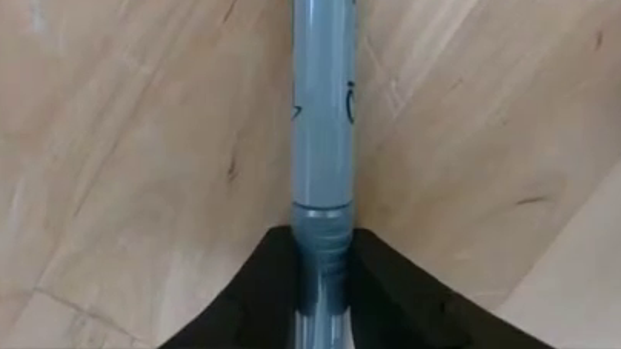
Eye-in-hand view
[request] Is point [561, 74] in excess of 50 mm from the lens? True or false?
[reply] true
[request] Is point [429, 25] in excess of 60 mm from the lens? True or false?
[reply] true
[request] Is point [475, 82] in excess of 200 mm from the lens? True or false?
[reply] false
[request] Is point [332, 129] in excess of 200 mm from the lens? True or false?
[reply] false
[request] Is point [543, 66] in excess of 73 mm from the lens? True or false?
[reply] true
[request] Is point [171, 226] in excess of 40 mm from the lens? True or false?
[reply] true
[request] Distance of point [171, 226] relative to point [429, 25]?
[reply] 61 mm
